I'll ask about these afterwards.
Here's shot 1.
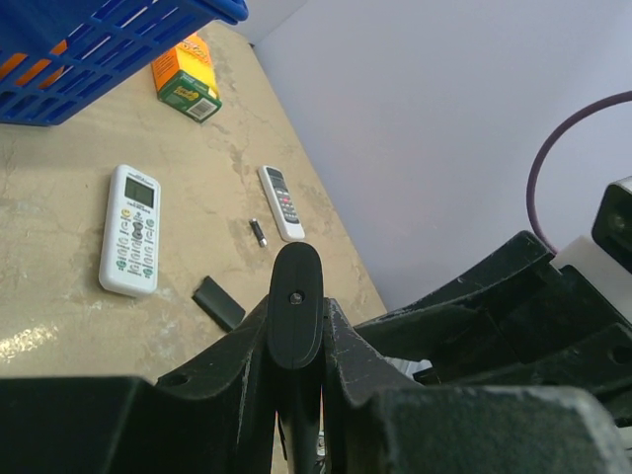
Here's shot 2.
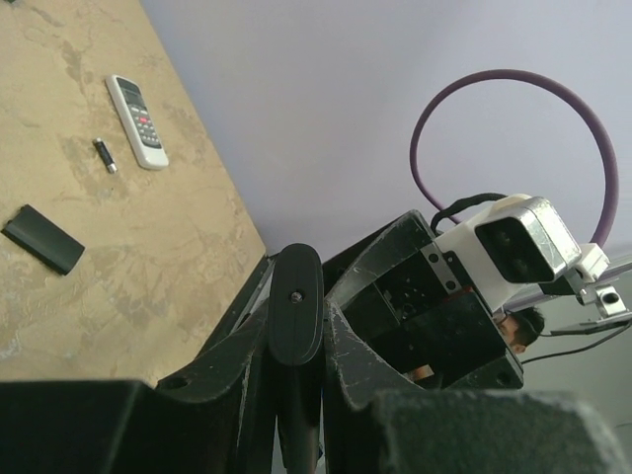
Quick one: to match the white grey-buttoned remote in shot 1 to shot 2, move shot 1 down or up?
Up

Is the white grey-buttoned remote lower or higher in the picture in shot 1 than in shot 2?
Lower

